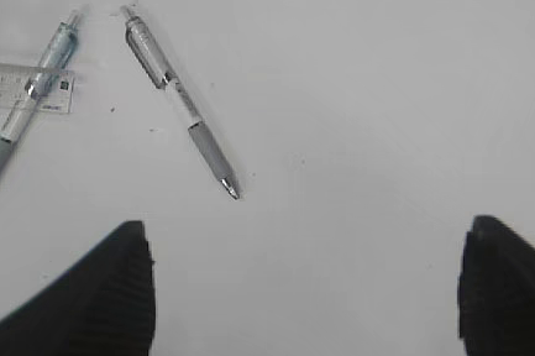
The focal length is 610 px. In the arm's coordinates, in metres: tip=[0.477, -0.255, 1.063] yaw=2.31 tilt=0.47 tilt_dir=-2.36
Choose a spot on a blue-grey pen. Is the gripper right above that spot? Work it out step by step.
Blue-grey pen: pixel (61, 48)
Where the gripper would land: (303, 167)
Error right in the picture ≈ -0.161 m
Error up in the picture ≈ 0.079 m
Picture right, in the arm's axes = (cos(yaw), sin(yaw)) = (cos(2.31), sin(2.31)) = (-0.674, 0.739)
Picture up, in the arm's axes = (-sin(yaw), cos(yaw)) = (-0.739, -0.674)
Move = error right × picture right + error up × picture up = -0.161 × (-0.674, 0.739) + 0.079 × (-0.739, -0.674) = (0.050, -0.172) m
Target = tip + move = (0.477, -0.255) + (0.050, -0.172) = (0.527, -0.427) m
Length of the move = √(0.050² + (-0.172)²) = 0.179 m
Lined up (within 0.02 m)? 0.179 ≥ 0.02, so no
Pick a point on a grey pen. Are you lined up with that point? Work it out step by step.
Grey pen: pixel (148, 52)
Where the gripper would land: (303, 167)
Error right in the picture ≈ -0.103 m
Error up in the picture ≈ 0.076 m
Picture right, in the arm's axes = (cos(yaw), sin(yaw)) = (cos(2.31), sin(2.31)) = (-0.674, 0.739)
Picture up, in the arm's axes = (-sin(yaw), cos(yaw)) = (-0.739, -0.674)
Move = error right × picture right + error up × picture up = -0.103 × (-0.674, 0.739) + 0.076 × (-0.739, -0.674) = (0.013, -0.127) m
Target = tip + move = (0.477, -0.255) + (0.013, -0.127) = (0.490, -0.382) m
Length of the move = √(0.013² + (-0.127)²) = 0.128 m
Lined up (within 0.02 m)? 0.128 ≥ 0.02, so no
